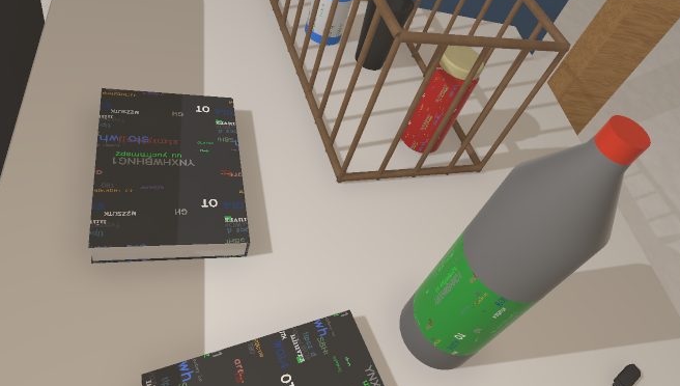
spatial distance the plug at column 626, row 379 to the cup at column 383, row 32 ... 55.3 cm.
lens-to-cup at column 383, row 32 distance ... 75.7 cm.
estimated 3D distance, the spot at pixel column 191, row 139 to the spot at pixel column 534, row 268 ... 39.7 cm.
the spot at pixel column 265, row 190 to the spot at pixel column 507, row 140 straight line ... 40.6 cm.
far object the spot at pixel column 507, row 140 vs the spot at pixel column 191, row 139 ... The spot at pixel column 507, row 140.
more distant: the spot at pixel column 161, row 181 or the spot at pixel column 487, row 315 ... The spot at pixel column 161, row 181.
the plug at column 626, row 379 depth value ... 56.9 cm.
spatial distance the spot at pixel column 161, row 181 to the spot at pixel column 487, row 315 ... 35.2 cm.
